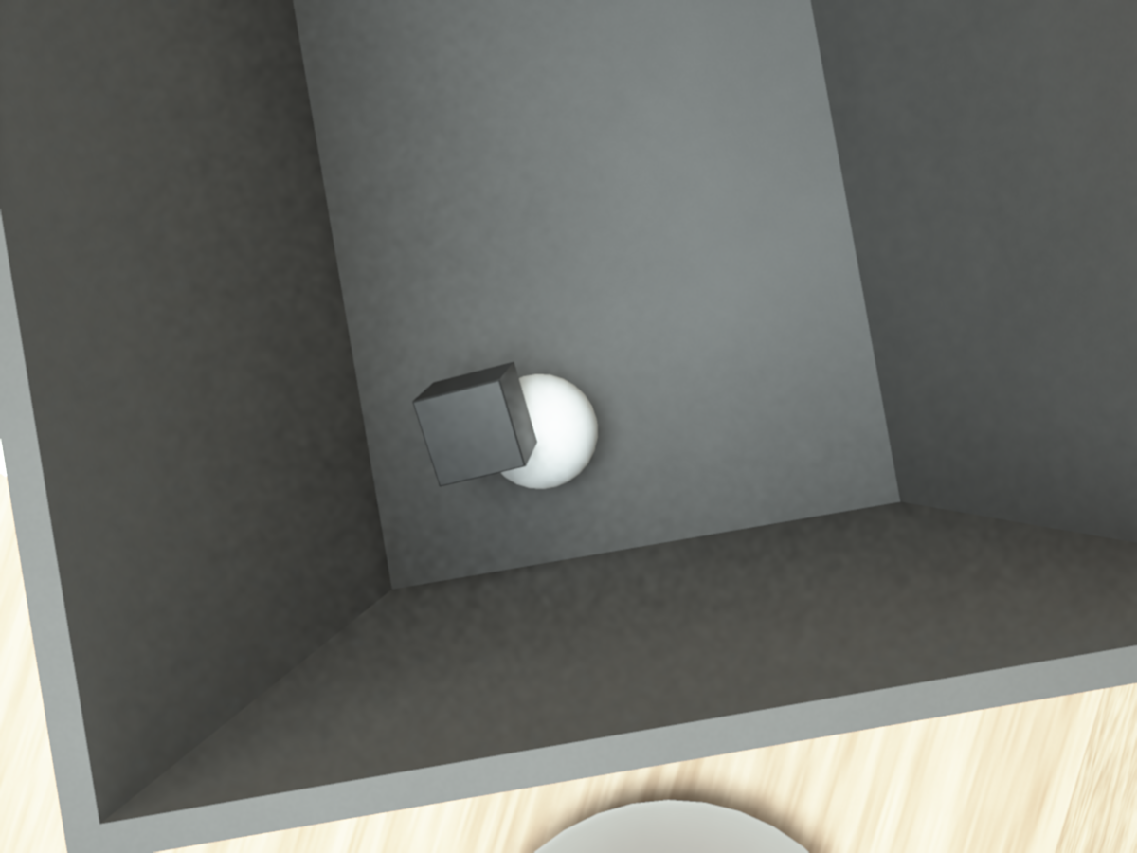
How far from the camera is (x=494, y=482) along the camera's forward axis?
1.152 feet

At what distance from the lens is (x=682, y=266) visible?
1.156ft

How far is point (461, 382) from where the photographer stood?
293 mm

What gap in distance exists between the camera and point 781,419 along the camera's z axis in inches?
13.82

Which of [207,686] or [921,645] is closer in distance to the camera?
[921,645]

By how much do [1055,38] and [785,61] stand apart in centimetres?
16.3

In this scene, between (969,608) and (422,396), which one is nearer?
(969,608)

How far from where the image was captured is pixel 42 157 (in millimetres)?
150

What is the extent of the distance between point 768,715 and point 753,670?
0.070 feet

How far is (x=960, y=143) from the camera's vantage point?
25.3cm

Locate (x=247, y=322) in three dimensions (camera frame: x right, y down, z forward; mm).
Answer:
(-80, -26, 237)

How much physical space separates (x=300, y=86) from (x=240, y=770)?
266 millimetres

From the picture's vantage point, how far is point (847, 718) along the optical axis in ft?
0.438

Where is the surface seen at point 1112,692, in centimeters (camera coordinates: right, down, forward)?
(69.0, 33.7, 120.7)

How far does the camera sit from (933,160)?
27.2 centimetres

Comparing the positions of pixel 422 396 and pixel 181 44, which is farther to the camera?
pixel 422 396

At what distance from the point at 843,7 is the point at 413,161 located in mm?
160
